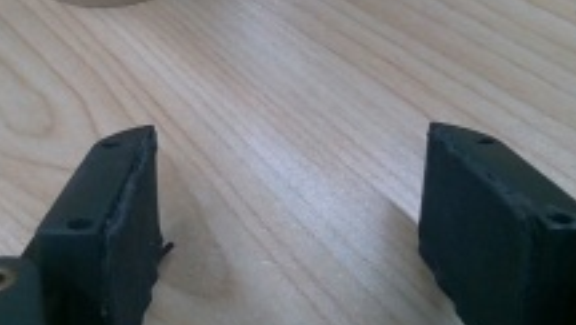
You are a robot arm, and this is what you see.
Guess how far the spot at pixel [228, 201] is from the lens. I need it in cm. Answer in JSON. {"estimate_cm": 11.3}
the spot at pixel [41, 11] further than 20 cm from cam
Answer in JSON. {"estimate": false}
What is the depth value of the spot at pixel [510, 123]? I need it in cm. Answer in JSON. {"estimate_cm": 12.6}
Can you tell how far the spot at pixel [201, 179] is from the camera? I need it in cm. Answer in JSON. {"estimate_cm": 11.5}
